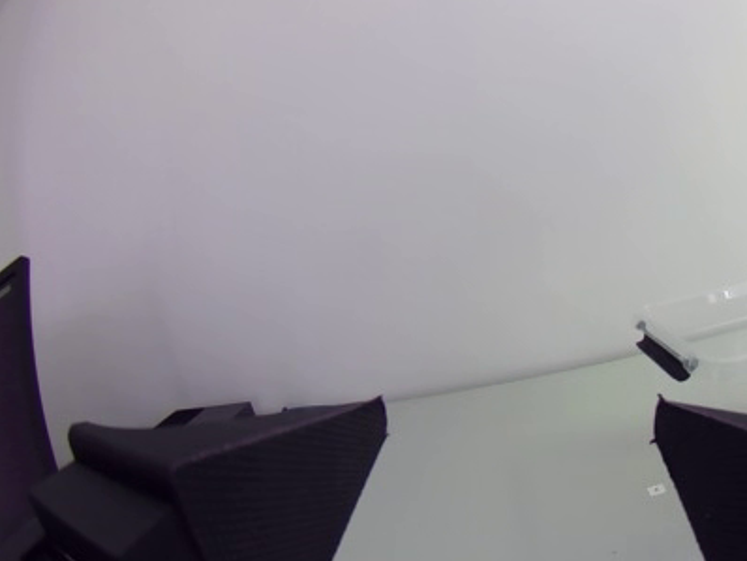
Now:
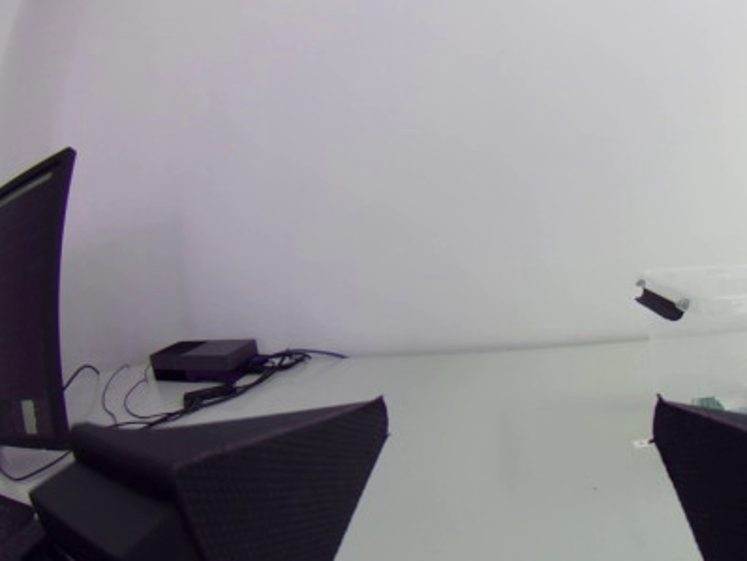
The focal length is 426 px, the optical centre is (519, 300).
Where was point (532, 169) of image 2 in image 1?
[508, 192]
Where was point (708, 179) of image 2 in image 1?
[695, 175]
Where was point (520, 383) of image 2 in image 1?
[526, 425]
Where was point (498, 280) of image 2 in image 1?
[488, 313]
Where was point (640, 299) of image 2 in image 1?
[642, 345]
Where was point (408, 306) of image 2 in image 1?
[399, 352]
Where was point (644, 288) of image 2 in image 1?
[645, 332]
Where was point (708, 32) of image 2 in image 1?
[678, 17]
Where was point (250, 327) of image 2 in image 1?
[244, 390]
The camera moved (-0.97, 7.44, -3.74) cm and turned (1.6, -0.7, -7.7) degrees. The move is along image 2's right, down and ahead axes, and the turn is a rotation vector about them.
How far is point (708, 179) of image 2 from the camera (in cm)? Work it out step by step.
Same point in image 1: (695, 175)
Lens distortion: too large to triangulate
Depth by eye ≈ 75.8 cm
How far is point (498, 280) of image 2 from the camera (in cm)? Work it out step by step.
Same point in image 1: (488, 313)
Lens distortion: small
With the camera's turn undone = (488, 313) rotated by (-1.6, 0.7, 7.7) degrees = (491, 321)
Shift in y = 321 − 280 = 41 px
Pixels from centre = 321 − 300 = 21 px
Depth = (focal length × move down − pixels from centre × move ahead) ÷ shift = (426 × 7.44 − 21 × (-3.74)) ÷ 41 = (3169.44 − (-78.54)) ÷ 41 = 3247.98 ÷ 41 = 79.2 cm
